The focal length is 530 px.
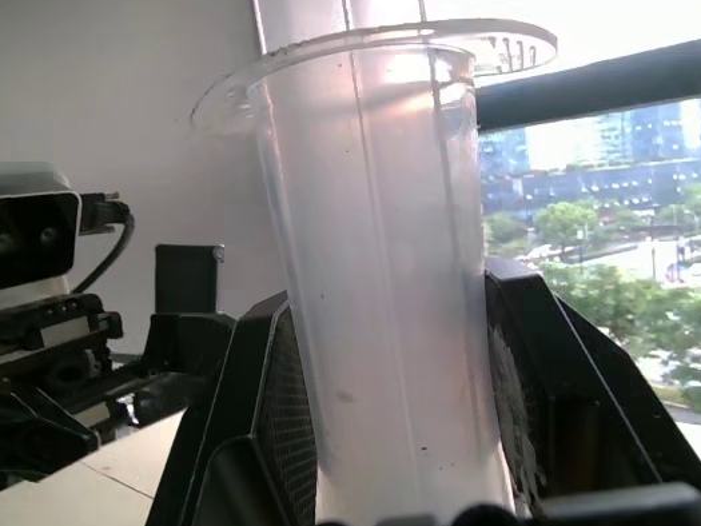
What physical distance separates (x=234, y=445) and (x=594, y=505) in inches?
1.62

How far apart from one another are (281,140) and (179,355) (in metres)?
0.16

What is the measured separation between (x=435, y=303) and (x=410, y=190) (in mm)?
18

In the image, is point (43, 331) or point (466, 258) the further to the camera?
point (43, 331)

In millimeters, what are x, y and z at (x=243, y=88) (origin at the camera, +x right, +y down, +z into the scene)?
(-17, -27, 83)

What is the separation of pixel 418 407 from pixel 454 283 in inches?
0.83

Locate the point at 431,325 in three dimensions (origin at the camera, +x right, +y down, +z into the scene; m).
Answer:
(0.012, 0.010, 0.081)

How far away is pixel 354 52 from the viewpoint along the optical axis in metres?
0.07

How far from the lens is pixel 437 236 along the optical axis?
0.256 ft

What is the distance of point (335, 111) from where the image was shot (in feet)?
0.25

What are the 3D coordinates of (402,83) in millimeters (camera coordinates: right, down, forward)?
(7, -25, 75)

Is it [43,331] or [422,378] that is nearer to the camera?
[422,378]

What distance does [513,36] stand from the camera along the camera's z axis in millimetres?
75

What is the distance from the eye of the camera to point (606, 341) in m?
0.07

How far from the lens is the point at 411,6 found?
0.08 m

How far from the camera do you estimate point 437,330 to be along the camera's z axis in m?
0.08

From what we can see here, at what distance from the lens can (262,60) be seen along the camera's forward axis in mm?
77

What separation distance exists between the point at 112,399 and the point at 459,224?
177mm

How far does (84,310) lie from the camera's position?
20.4 centimetres

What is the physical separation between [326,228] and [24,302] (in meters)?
0.16
